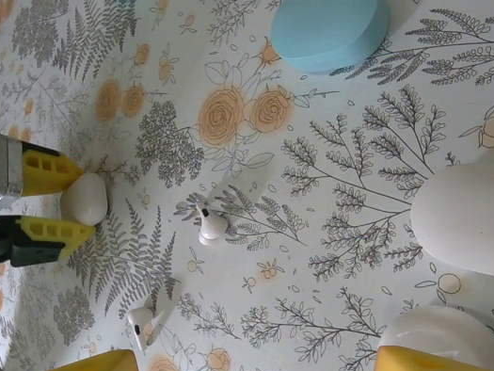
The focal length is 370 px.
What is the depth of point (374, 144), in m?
0.185
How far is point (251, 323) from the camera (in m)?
0.223
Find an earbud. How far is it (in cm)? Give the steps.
Location: (215, 225)
Edge pixels: (201, 224), (226, 222)
Size in the image = sqrt((226 - 201)^2 + (224 - 222)^2) = 25 px
Physical size: about 1.6 cm
Depth = focal length * physical size / size in the image = 370 * 1.6 / 25 = 23.7 cm
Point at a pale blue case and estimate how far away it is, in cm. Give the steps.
Location: (319, 35)
Edge pixels: (271, 36), (384, 36)
Size in the image = 384 - 271 = 113 px
Physical size: about 5.8 cm
Depth = focal length * physical size / size in the image = 370 * 5.8 / 113 = 19.0 cm
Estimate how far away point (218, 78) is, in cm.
25.4
